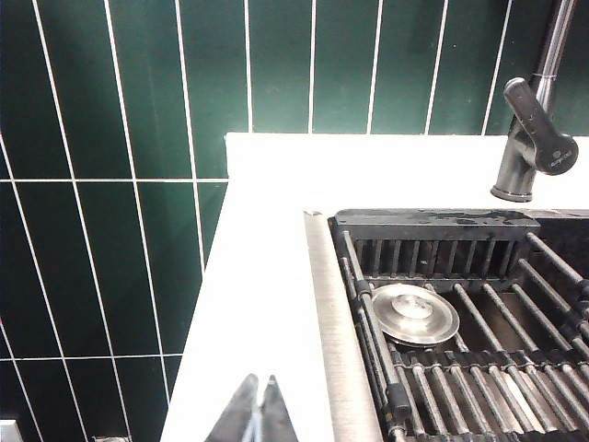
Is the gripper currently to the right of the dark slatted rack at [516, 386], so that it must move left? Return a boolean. false
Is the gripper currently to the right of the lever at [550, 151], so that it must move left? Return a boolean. false
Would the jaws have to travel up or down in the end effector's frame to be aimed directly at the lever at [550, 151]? down
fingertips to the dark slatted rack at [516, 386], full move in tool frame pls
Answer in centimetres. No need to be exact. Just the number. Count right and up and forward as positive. (18, -20, 17)
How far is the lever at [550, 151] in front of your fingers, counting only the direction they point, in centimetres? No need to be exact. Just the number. 34
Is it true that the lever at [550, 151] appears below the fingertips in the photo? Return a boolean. false
